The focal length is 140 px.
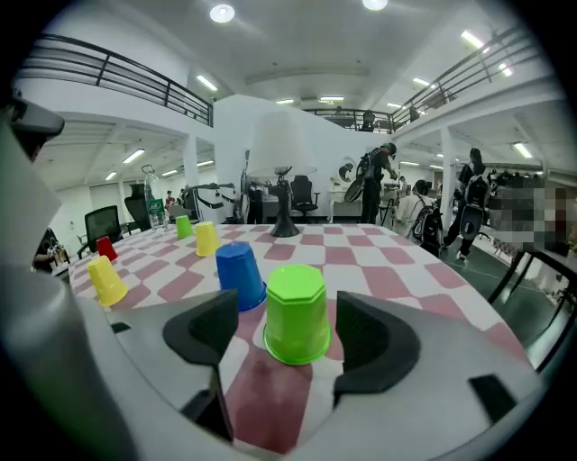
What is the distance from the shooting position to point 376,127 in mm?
3944

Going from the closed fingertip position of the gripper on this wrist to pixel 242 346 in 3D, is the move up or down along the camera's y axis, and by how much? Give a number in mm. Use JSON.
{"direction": "down", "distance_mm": 74}

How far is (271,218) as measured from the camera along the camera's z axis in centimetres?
372.8

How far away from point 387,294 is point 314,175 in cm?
333.1

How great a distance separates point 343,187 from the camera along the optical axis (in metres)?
3.051

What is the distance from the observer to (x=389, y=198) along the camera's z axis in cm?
258.7

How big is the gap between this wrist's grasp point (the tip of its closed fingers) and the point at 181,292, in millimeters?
197

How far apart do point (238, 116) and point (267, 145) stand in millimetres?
3949

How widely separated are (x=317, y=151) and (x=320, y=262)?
3.388 meters

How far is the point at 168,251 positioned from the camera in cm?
33.9

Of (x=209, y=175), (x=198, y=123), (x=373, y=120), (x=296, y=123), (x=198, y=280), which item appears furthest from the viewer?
(x=209, y=175)

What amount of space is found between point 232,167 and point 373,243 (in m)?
3.792

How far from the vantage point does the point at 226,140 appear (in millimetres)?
3175

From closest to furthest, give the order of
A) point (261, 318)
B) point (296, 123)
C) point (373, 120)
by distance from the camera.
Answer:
point (261, 318), point (296, 123), point (373, 120)

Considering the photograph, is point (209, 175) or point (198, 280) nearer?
point (198, 280)

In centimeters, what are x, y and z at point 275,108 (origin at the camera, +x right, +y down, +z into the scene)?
(-24.4, -294.0, 277.5)

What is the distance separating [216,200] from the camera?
8.466ft

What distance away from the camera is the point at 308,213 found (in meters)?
3.448

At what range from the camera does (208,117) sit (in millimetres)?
3054

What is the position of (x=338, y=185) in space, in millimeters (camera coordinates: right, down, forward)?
(1284, -999, 3095)

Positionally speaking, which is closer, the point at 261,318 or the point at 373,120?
the point at 261,318

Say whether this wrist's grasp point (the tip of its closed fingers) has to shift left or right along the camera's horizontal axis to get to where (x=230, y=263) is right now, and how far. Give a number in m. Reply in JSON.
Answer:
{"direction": "left", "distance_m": 0.057}

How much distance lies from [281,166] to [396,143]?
5749 millimetres

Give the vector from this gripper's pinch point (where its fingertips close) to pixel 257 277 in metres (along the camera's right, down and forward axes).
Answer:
(-0.030, 0.015, 0.065)

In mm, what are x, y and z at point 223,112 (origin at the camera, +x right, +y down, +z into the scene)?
(-1734, -3174, 2968)

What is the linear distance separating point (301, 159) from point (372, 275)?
295 mm

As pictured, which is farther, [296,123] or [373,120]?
[373,120]
